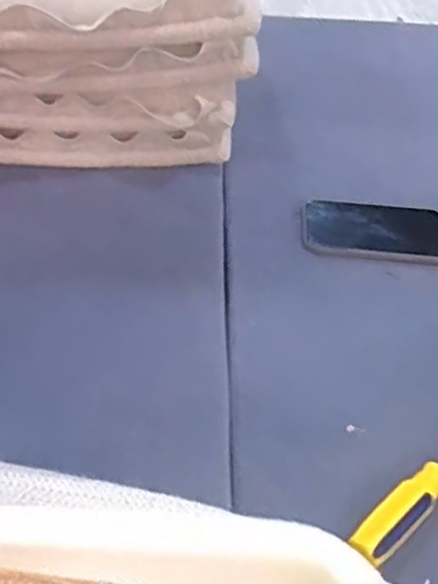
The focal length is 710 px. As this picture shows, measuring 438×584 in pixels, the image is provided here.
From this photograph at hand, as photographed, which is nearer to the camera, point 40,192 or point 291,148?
point 40,192

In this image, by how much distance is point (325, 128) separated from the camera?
3.149ft

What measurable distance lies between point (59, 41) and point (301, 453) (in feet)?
1.522

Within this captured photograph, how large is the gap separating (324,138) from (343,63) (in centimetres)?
17.0

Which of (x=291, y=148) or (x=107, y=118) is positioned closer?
(x=107, y=118)

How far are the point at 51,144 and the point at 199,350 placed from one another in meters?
0.308

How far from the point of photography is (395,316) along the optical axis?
30.87 inches

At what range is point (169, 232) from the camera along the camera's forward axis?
0.828m

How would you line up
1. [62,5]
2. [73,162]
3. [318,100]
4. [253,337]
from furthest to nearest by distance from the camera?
[318,100], [73,162], [253,337], [62,5]

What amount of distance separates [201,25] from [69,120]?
19.7 cm

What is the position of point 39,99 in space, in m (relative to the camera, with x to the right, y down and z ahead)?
(-0.200, -0.214, 0.768)

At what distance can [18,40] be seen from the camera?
68.6 cm

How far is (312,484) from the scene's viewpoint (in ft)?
2.195

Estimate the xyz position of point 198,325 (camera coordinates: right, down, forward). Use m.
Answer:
(-0.022, 0.034, 0.761)

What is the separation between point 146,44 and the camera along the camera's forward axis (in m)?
0.711

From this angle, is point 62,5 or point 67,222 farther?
point 67,222

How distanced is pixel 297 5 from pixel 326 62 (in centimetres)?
46.7

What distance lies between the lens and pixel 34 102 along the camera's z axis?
2.538 ft

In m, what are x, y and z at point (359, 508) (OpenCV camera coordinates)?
(0.119, 0.184, 0.655)

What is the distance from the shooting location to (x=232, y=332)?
2.486 ft

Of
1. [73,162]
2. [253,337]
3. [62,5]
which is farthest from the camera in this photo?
[73,162]

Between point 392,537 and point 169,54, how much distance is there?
1.629 feet

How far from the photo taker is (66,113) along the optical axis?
792mm
